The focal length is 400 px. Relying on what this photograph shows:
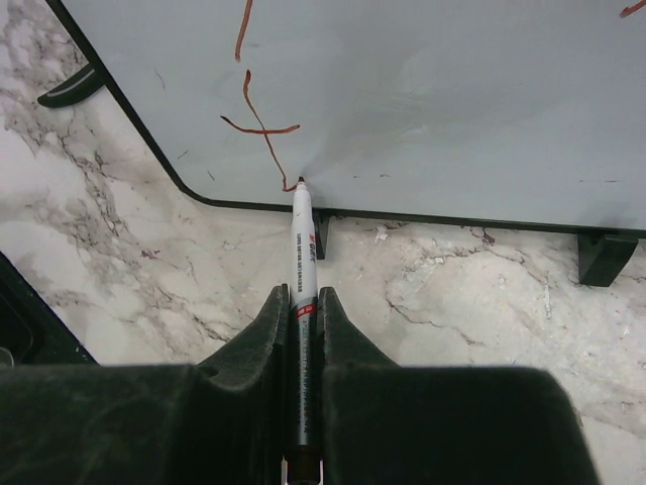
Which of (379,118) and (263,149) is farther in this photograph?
(263,149)

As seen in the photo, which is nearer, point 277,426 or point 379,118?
point 277,426

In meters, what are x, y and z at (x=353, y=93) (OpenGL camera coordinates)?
(0.010, 0.056, -0.147)

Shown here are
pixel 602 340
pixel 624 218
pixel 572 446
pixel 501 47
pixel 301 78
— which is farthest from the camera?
pixel 602 340

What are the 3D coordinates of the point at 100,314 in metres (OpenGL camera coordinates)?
(-0.151, -0.046, -0.262)

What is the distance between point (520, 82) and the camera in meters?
0.128

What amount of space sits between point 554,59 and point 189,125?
0.147 m

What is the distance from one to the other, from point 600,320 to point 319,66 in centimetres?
17.6

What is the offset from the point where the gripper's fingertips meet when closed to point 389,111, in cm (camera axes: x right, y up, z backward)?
(3.0, 7.0, -0.1)

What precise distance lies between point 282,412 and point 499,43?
122 millimetres

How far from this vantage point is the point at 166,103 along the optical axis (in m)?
0.173

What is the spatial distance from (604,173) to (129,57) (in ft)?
0.628

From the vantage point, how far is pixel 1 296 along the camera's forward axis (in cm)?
27.6

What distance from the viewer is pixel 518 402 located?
3.1 centimetres

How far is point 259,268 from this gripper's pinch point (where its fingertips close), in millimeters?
97

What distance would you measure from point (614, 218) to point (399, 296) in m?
0.105

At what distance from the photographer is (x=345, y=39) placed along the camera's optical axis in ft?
0.427

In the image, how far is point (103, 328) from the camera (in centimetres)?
25.9

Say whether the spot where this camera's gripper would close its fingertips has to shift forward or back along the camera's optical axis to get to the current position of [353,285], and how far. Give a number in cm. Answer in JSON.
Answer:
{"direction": "forward", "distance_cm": 7.4}

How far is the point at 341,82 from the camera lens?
0.144m

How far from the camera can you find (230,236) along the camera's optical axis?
24.8 cm

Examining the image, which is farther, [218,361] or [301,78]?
[301,78]

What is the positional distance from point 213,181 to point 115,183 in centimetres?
11.0

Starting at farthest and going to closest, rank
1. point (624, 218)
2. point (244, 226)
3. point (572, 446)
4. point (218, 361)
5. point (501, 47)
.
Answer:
point (244, 226), point (624, 218), point (501, 47), point (218, 361), point (572, 446)

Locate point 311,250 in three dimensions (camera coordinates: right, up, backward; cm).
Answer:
(-0.6, -0.2, -15.5)

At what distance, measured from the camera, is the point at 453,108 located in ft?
0.465

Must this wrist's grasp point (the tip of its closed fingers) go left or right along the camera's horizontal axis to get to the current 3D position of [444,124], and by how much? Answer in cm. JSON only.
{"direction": "right", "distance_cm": 5.0}
